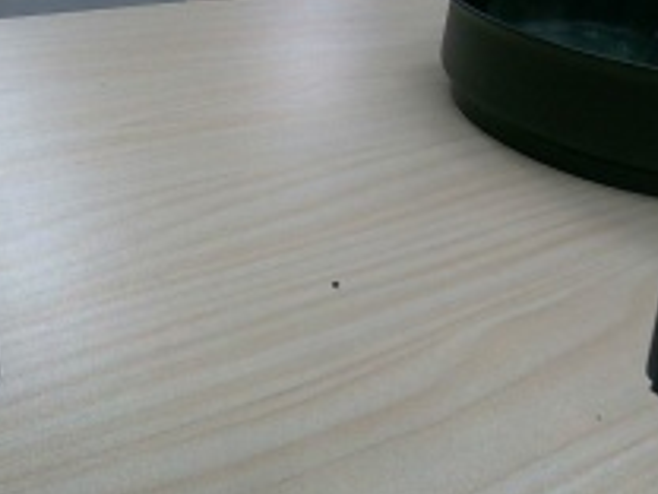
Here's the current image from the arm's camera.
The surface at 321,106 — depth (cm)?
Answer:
around 32 cm
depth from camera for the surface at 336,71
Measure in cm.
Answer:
around 36 cm
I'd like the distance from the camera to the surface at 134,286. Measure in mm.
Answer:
around 202 mm
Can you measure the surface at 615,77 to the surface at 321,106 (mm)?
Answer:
around 126 mm
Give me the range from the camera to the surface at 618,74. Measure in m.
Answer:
around 0.24 m
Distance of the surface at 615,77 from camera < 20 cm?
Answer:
no
